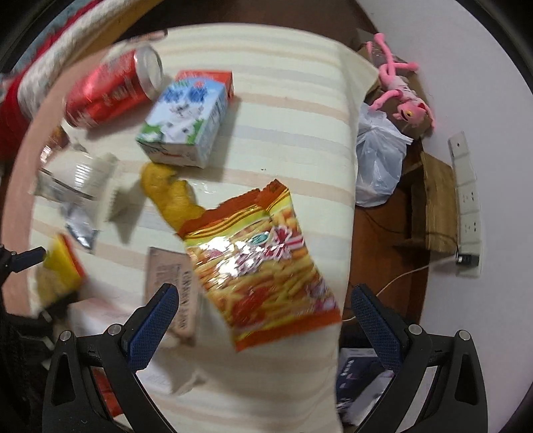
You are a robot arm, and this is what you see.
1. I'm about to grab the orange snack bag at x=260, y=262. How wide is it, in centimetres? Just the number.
7.5
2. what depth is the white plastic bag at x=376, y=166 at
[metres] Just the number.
0.508
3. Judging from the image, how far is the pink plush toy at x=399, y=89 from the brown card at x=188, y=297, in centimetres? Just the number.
71.5
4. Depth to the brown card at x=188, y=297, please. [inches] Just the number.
5.1
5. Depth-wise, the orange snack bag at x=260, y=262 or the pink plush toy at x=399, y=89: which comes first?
orange snack bag
